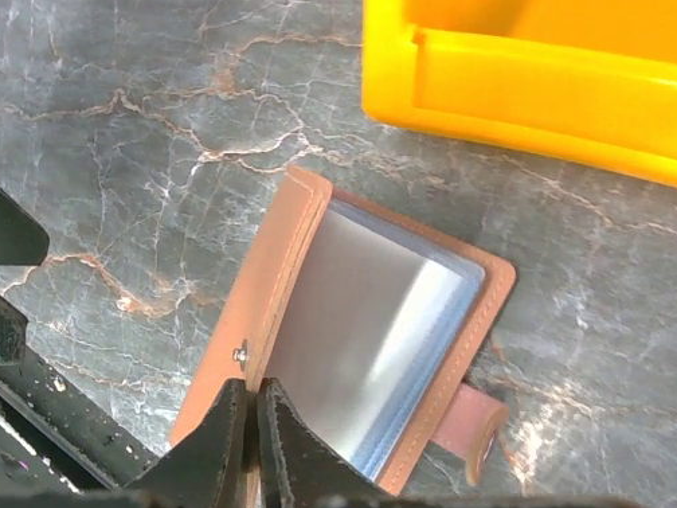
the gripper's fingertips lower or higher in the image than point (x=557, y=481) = higher
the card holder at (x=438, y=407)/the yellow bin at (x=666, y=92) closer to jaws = card holder
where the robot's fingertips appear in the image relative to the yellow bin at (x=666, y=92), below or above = below
